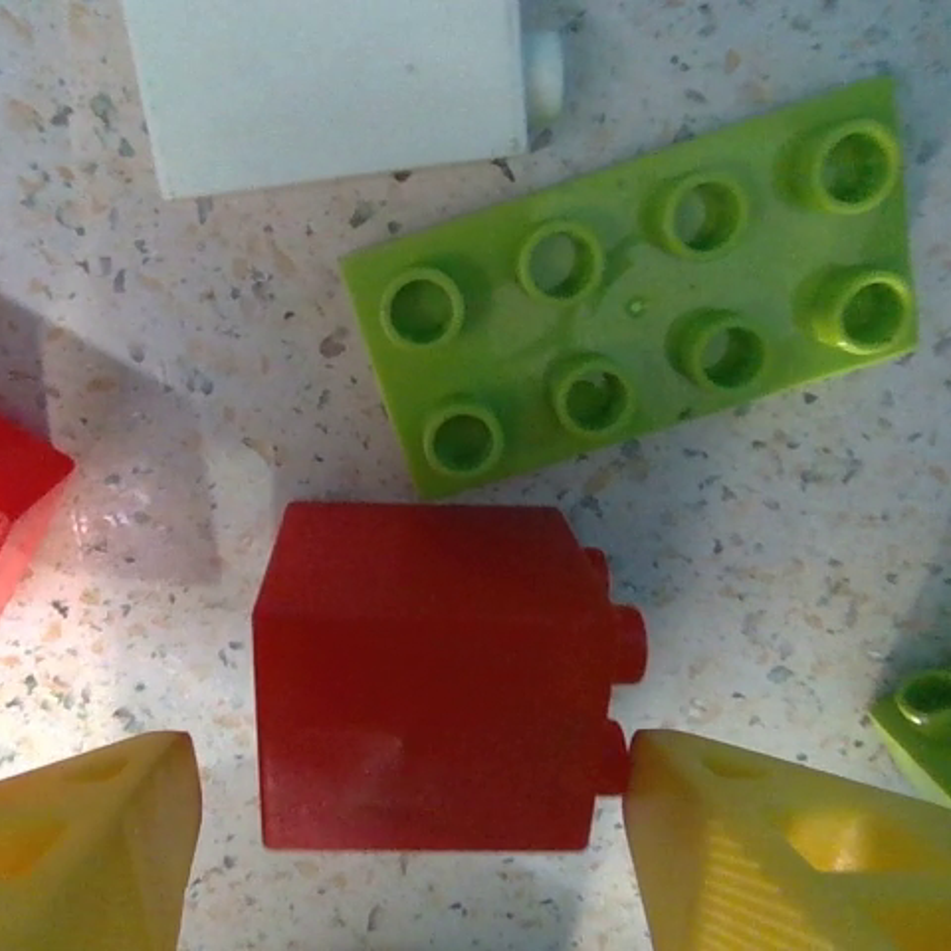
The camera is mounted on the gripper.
**Is there more horizontal room between the white brick near (327,90) and the left edge of the photo than between it and the right edge?**
No.

**Reading the photo as a north-up map, which of the small red lego near (436,674) or the white brick near (327,90) would you reach first when walking in from its southern edge?**
The small red lego.

**To drag a selection box from the center of the white brick near (327,90) to the center of the small red lego near (436,674) in top-origin pixel coordinates, would the y displacement be positive or negative?**
Positive.

